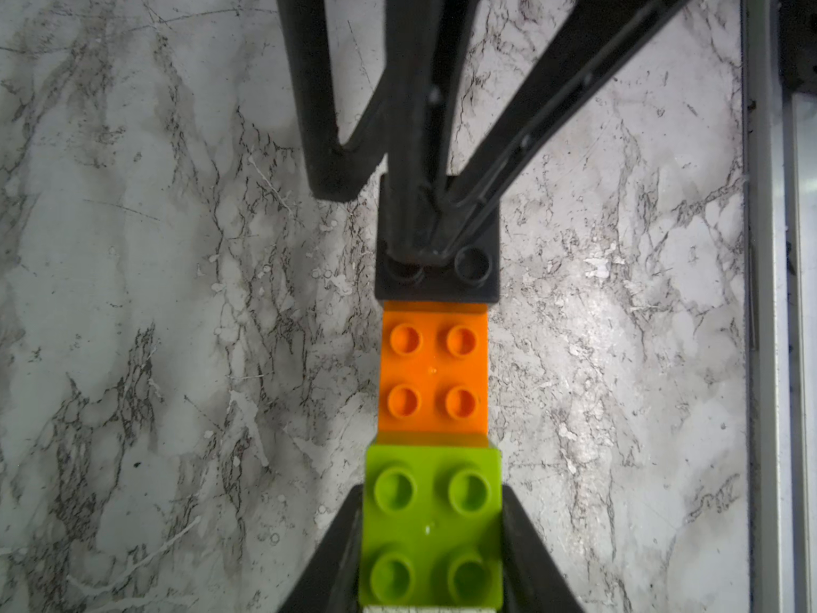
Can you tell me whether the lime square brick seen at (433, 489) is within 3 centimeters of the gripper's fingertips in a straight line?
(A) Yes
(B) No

A

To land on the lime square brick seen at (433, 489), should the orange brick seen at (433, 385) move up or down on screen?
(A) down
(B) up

A

